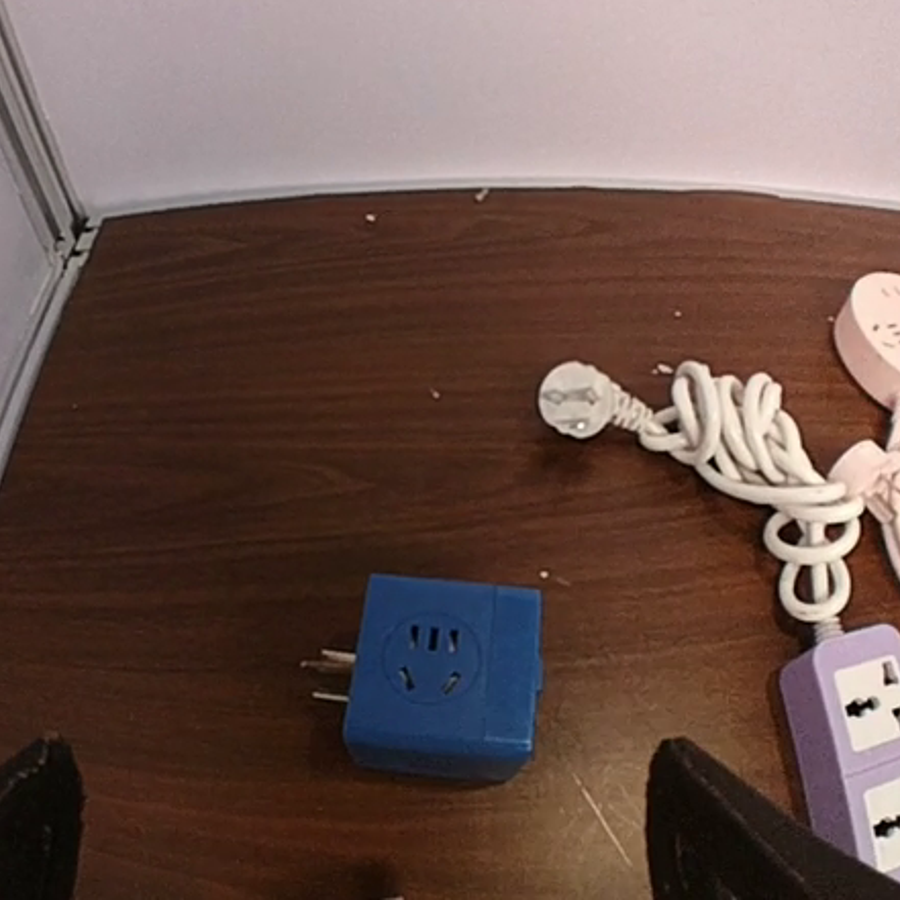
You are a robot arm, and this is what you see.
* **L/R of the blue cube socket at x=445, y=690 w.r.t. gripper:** Right
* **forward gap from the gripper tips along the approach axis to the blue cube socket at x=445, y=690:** 0.09 m
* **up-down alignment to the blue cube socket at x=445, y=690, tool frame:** 0.07 m down
